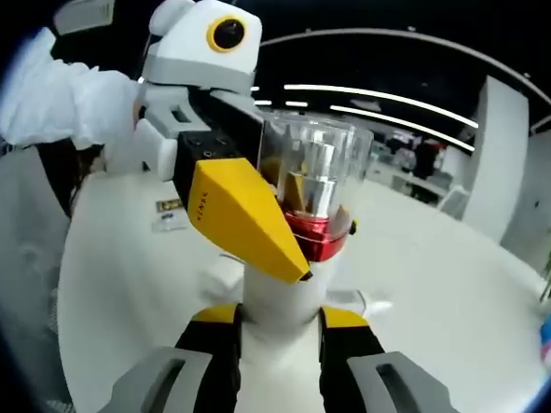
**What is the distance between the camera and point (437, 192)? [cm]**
About 183.9 centimetres.

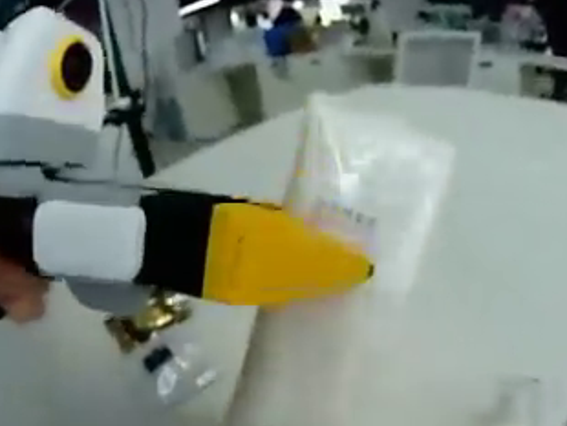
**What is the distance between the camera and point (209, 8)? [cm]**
About 454.6 centimetres.

